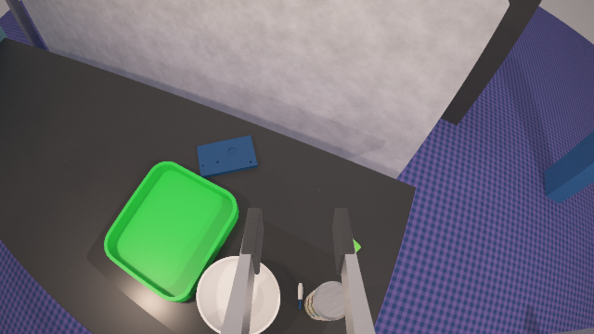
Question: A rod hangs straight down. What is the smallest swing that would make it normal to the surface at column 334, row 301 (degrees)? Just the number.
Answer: 0

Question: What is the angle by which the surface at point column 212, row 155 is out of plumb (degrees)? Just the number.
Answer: 90

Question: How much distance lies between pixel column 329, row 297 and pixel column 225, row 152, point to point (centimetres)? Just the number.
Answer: 36.1

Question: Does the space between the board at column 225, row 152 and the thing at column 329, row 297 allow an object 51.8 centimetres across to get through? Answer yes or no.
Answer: No

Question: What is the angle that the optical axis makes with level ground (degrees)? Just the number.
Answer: 61

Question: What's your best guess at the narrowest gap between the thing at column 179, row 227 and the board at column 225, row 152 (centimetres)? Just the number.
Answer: 0.7

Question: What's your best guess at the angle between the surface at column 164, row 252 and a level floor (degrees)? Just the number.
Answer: 0

